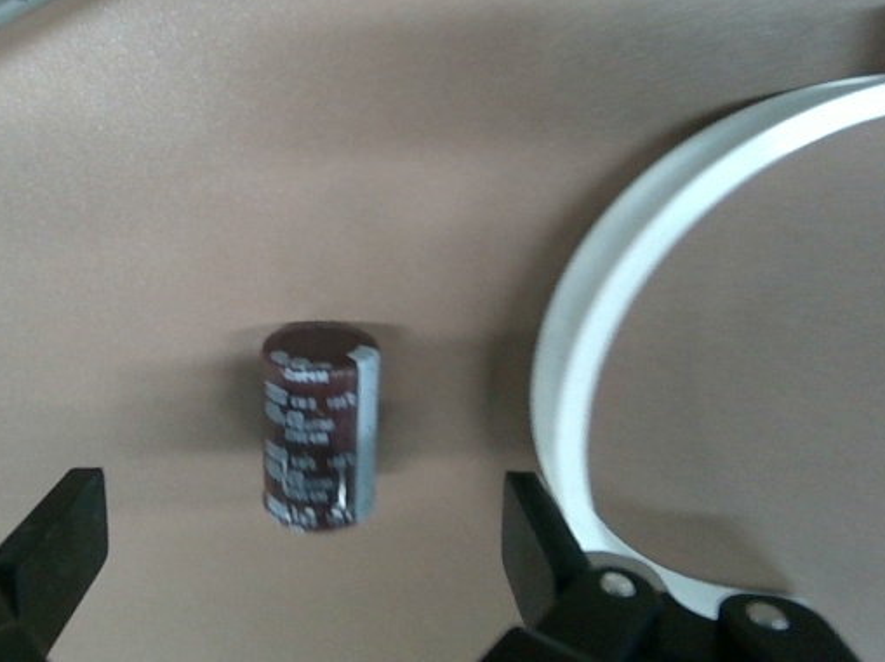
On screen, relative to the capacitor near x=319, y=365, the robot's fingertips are lower.
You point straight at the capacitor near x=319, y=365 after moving 4mm to the right and 36mm up.
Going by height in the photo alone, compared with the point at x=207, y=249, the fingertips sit lower.
